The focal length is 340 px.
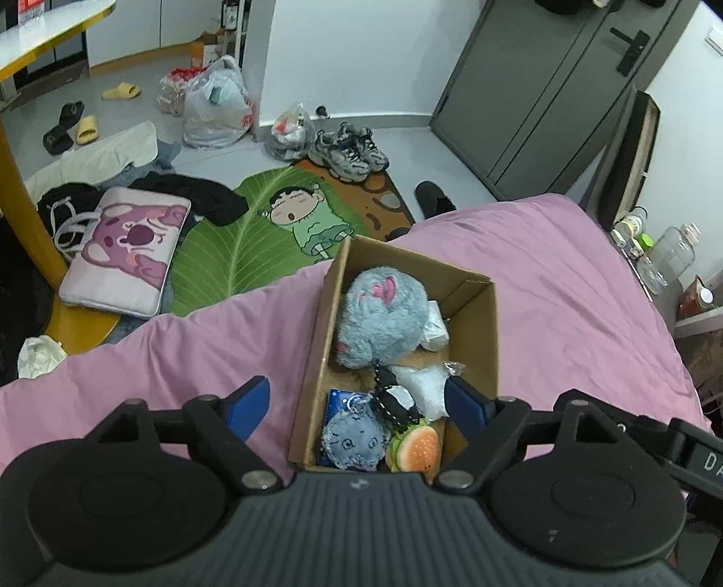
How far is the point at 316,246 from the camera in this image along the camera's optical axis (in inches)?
37.62

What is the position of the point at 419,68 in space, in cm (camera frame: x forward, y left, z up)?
(118.4, -26.3, 100.8)

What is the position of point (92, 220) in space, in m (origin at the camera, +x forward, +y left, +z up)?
(0.679, 0.715, 0.219)

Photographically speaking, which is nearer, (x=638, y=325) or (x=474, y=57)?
(x=638, y=325)

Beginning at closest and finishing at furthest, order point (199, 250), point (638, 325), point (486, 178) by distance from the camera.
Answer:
point (638, 325), point (199, 250), point (486, 178)

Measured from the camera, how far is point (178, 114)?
109.0cm

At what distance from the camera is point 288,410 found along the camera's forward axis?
0.287 meters

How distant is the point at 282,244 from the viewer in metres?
0.933

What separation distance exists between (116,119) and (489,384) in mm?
1671

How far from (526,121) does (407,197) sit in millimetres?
617

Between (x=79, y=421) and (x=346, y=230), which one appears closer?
(x=79, y=421)

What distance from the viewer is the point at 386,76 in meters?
1.166

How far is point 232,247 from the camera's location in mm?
885

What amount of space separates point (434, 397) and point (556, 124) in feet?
4.099

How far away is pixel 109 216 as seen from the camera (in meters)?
0.698

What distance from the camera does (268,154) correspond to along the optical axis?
1.120 m

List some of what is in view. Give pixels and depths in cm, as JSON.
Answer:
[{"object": "cardboard box", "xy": [479, 325], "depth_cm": 31.8}, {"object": "blue packet", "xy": [346, 402], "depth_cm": 27.1}, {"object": "leaf-shaped rug", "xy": [235, 253], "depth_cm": 87.7}]

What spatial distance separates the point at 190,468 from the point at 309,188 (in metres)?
1.101
